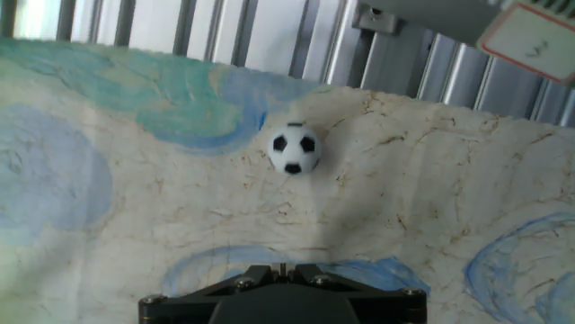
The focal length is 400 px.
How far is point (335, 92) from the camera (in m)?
0.271
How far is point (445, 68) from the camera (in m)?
0.268
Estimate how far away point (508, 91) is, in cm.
26.8
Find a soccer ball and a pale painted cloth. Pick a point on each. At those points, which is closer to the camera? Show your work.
Soccer ball: pixel (294, 147), depth ~ 25.1 cm
Pale painted cloth: pixel (148, 202), depth ~ 28.9 cm
Depths: 25.1 < 28.9
Answer: soccer ball
